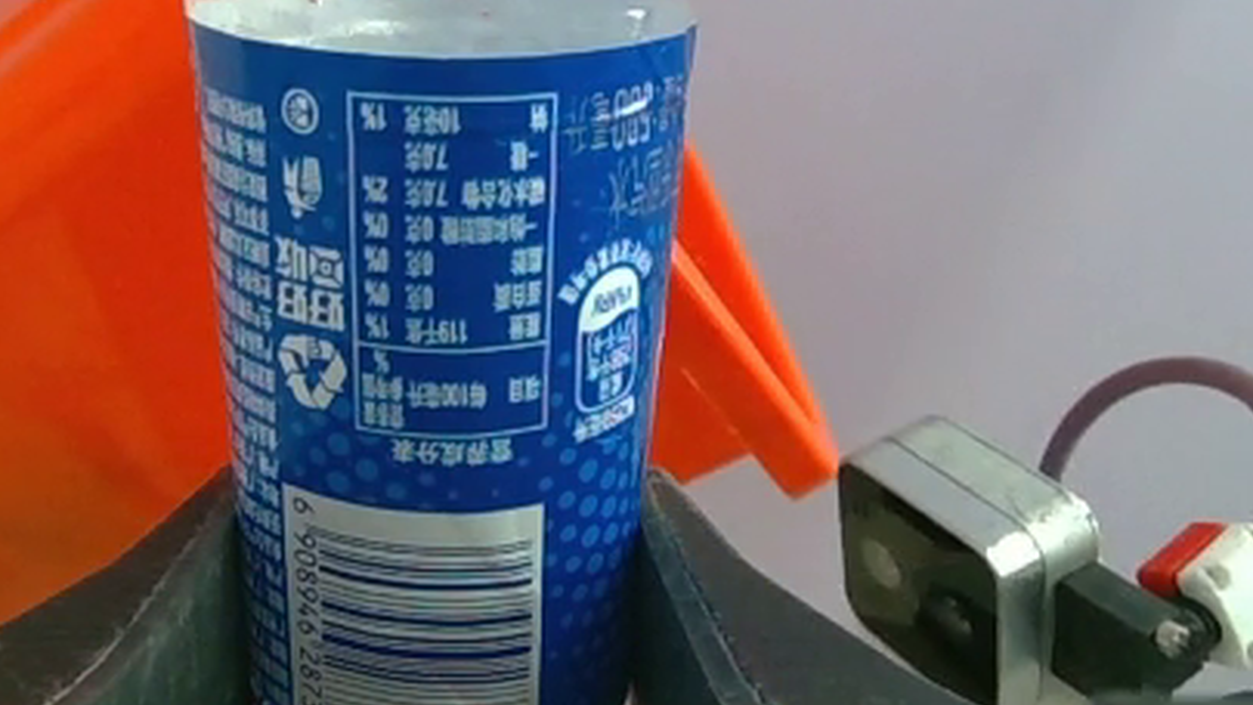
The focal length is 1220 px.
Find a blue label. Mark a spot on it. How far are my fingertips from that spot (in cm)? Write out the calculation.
Where the fingertips would meet: pixel (446, 493), depth ≈ 14.9 cm
Blue label: pixel (440, 230), depth ≈ 10.0 cm
Ahead = object depth − fingertip depth = 10.0 − 14.9 = -4.9 cm
Right of the fingertips ≈ 0.2 cm
Down from the fingertips ≈ -2.8 cm
Straight-line distance = √(ahead² + right² + down²) = √((-4.9)² + 0.2² + (-2.8)²) = 5.6 cm
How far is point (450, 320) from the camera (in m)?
0.10
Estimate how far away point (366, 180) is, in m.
0.10
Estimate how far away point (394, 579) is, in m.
0.11
